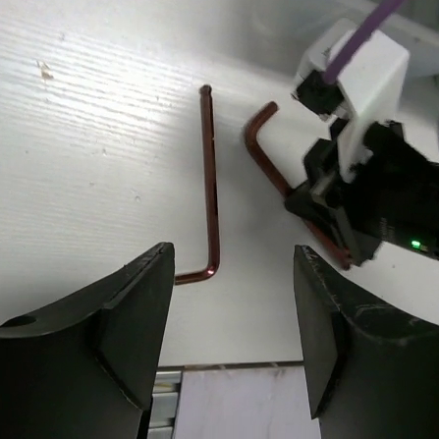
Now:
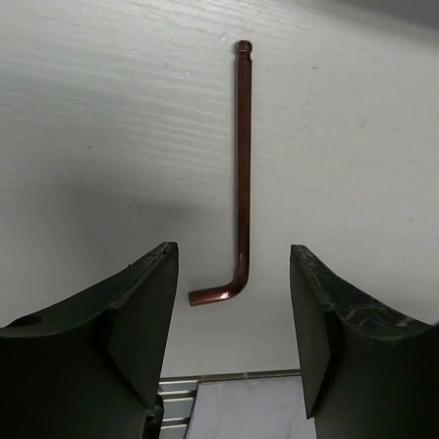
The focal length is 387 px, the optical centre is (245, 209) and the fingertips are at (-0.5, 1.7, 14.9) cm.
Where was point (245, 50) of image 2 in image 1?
[207, 91]
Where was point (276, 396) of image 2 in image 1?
[253, 387]
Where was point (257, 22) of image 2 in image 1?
[213, 76]
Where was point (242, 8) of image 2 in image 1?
[203, 67]
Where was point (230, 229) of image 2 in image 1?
[204, 221]
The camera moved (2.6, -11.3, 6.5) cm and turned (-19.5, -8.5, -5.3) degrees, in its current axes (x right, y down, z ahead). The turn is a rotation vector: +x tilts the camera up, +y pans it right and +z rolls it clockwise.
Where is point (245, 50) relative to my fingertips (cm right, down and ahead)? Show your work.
Same point in image 1: (207, 91)
Lens distortion: small
With the camera's turn undone = (207, 91) rotated by (19.5, 8.5, 5.3) degrees = (283, -77)
Disparity in y = -77 - 50 = -127 px
Pixels from centre = -77 - 209 = -286 px
Depth = (focal length × move down - pixels from centre × move ahead) / disparity = (387 × (-11.3) - (-286) × 6.5) / (-127) = (-4373.1 - (-1859)) / (-127) = -2514.1 / (-127) = 19.8 cm
Right of the camera = (x - centre x) × depth / focal length = (245 - 245) × 19.8 / 387 = 0.0 cm
Down from the camera = (y - centre y) × depth / focal length = (50 - 209) × 19.8 / 387 = -8.1 cm
Offset = (right, down, depth) - fingertips = (0.0, -8.1, 19.8) - (-0.5, 1.7, 14.9) = (0.5, -9.8, 4.9) cm
Between the fingers? no
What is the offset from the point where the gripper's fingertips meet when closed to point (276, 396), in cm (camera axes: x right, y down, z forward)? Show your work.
Same point in image 1: (253, 387)
Lens distortion: small
With the camera's turn undone = (253, 387) rotated by (19.5, 8.5, 5.3) degrees = (299, 248)
Disparity in y = 248 - 396 = -148 px
Pixels from centre = 248 - 209 = 39 px
Depth = (focal length × move down - pixels from centre × move ahead) / disparity = (387 × (-11.3) - 39 × 6.5) / (-148) = (-4373.1 - 253.5) / (-148) = -4626.6 / (-148) = 31.3 cm
Right of the camera = (x - centre x) × depth / focal length = (276 - 245) × 31.3 / 387 = 2.5 cm
Down from the camera = (y - centre y) × depth / focal length = (396 - 209) × 31.3 / 387 = 15.1 cm
Offset = (right, down, depth) - fingertips = (2.5, 15.1, 31.3) - (-0.5, 1.7, 14.9) = (3.0, 13.4, 16.4) cm
Between the fingers? no
